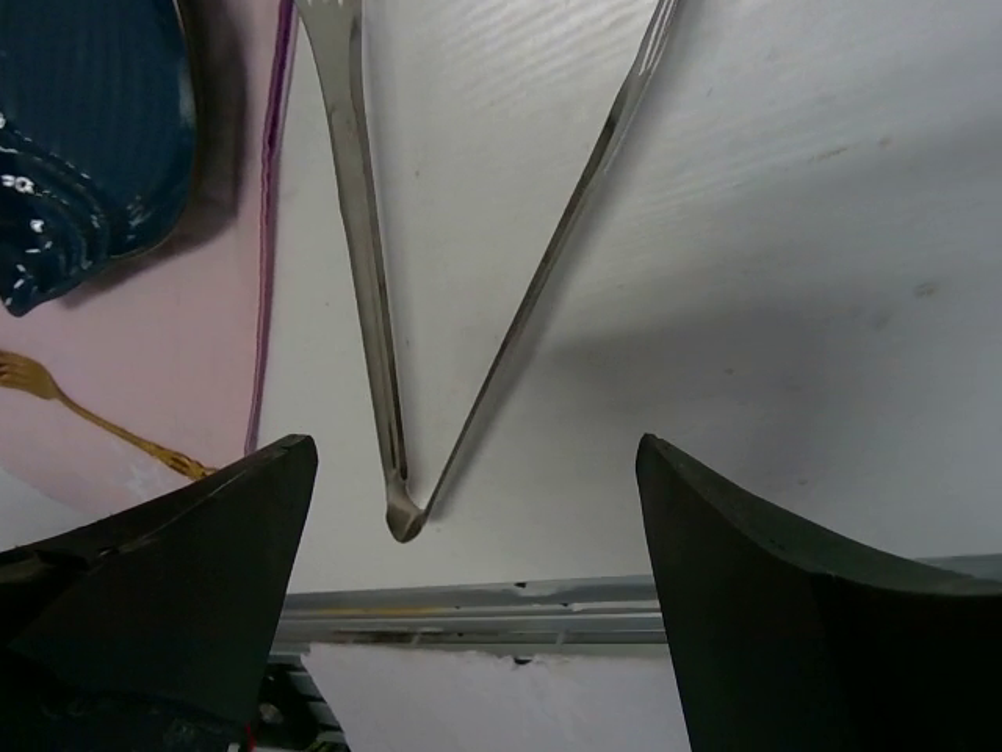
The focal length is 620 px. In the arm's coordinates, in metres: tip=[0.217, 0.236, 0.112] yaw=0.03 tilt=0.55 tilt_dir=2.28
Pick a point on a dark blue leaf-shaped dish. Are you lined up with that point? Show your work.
Dark blue leaf-shaped dish: at (99, 118)
Where the gripper would land: (582, 317)
Gap right in the picture ~ -0.196 m
Gap up in the picture ~ 0.067 m
Picture right, in the arm's axes = (cos(yaw), sin(yaw)) = (cos(0.03), sin(0.03)) = (1.000, 0.030)
Picture up, in the arm's axes = (-sin(yaw), cos(yaw)) = (-0.030, 1.000)
Move = gap right * picture right + gap up * picture up = -0.196 * (1.000, 0.030) + 0.067 * (-0.030, 1.000) = (-0.198, 0.061) m
New position = tip + move = (0.217, 0.236) + (-0.198, 0.061) = (0.019, 0.297) m
Distance to move = sqrt((-0.198)**2 + 0.061**2) = 0.207 m
Lined up (within 0.02 m)? 0.207 >= 0.02, so no
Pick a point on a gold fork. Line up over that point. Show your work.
Gold fork: at (25, 375)
Where the gripper would land: (582, 317)
Gap right in the picture ~ -0.335 m
Gap up in the picture ~ -0.080 m
Picture right, in the arm's axes = (cos(yaw), sin(yaw)) = (cos(0.03), sin(0.03)) = (1.000, 0.030)
Picture up, in the arm's axes = (-sin(yaw), cos(yaw)) = (-0.030, 1.000)
Move = gap right * picture right + gap up * picture up = -0.335 * (1.000, 0.030) + (-0.080) * (-0.030, 1.000) = (-0.333, -0.090) m
New position = tip + move = (0.217, 0.236) + (-0.333, -0.090) = (-0.116, 0.146) m
Distance to move = sqrt((-0.333)**2 + (-0.090)**2) = 0.345 m
Lined up before moving (within 0.02 m)? 0.345 >= 0.02, so no
